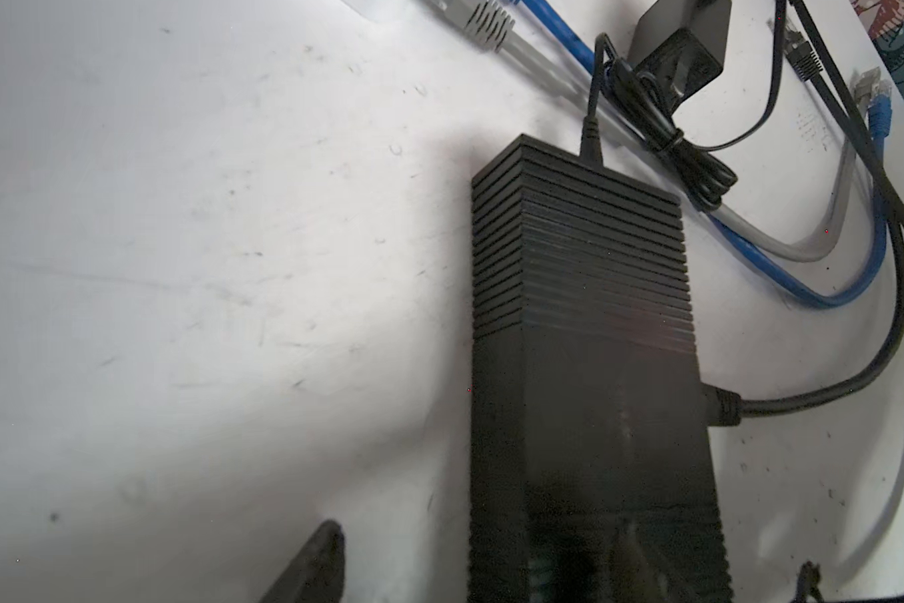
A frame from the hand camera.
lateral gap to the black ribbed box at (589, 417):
Right 1 in
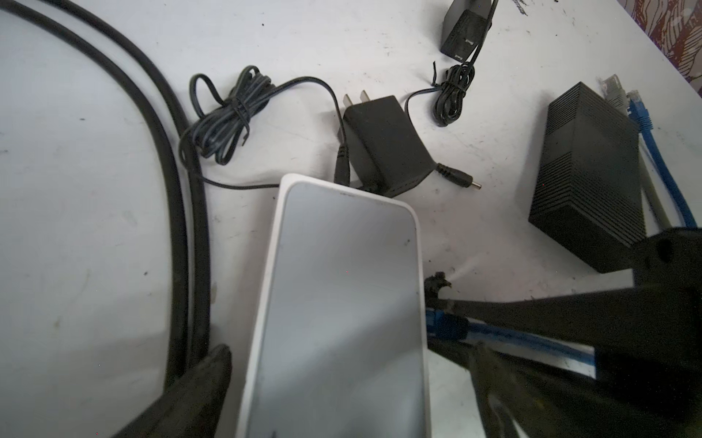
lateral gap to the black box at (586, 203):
Right 6 in
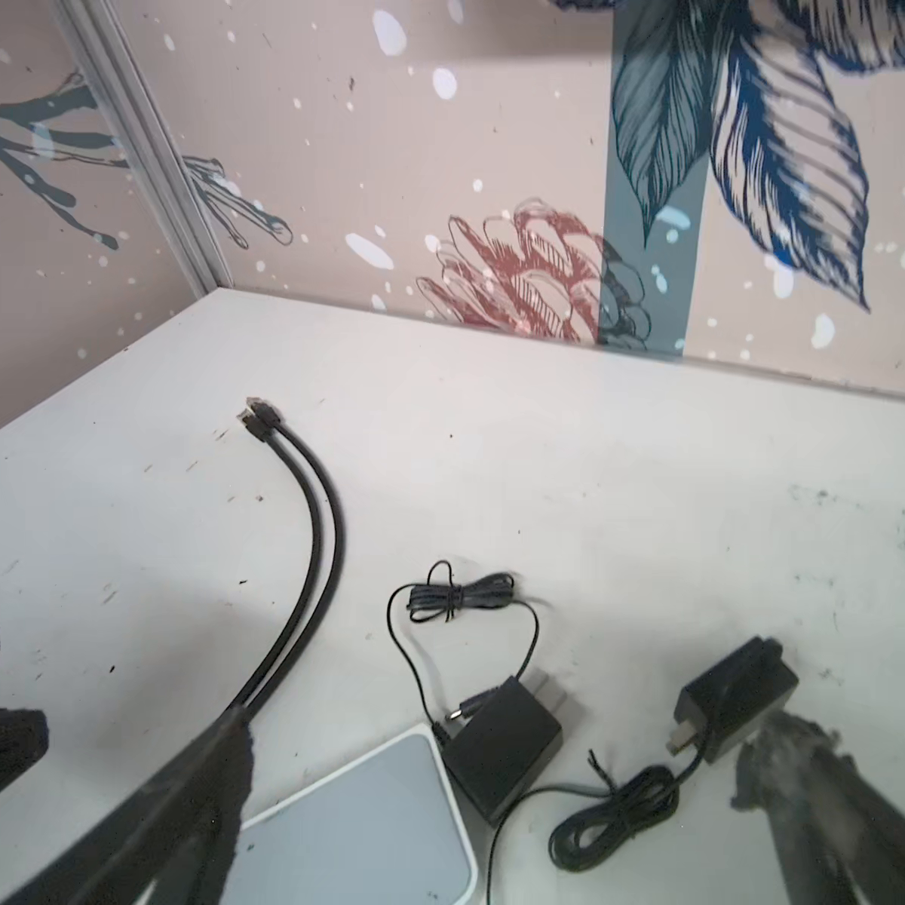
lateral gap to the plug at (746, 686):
Right 4 in
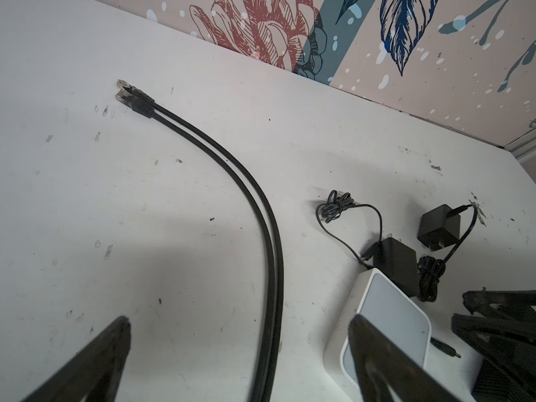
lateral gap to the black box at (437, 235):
Right 10 in
